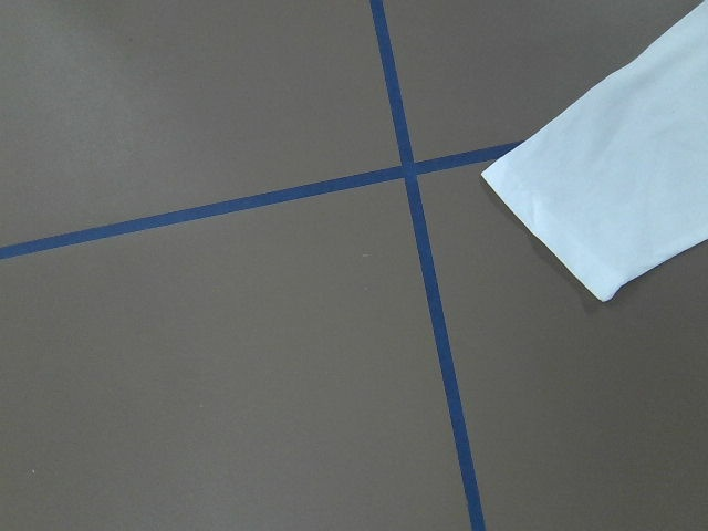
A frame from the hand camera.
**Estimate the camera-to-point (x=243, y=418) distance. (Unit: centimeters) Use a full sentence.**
Measured from the camera, point (x=243, y=418) is 40.1 cm away.

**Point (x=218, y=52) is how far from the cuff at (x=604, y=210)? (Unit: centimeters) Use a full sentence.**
The 3D distance between the cuff at (x=604, y=210) and point (x=218, y=52) comes to 33.1 cm.

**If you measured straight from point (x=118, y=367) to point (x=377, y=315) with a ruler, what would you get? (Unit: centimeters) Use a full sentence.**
distance from point (x=118, y=367) to point (x=377, y=315) is roughly 21.3 cm

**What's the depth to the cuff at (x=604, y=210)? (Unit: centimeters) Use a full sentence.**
The range from the camera to the cuff at (x=604, y=210) is 38.5 cm.

